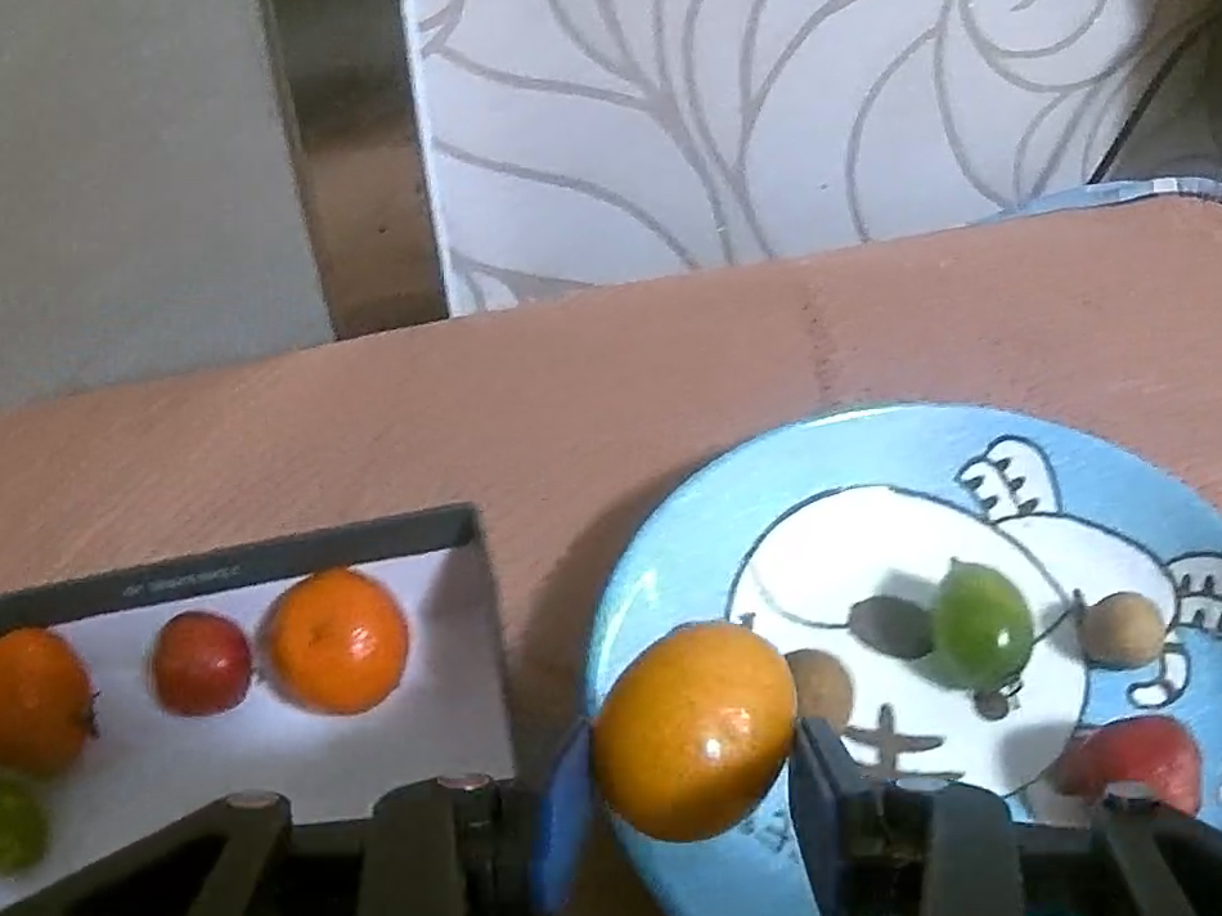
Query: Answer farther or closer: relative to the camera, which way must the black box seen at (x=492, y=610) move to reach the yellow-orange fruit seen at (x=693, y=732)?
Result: closer
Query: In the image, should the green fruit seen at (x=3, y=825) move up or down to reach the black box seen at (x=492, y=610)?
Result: up
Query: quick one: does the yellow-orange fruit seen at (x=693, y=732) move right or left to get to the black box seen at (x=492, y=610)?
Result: left
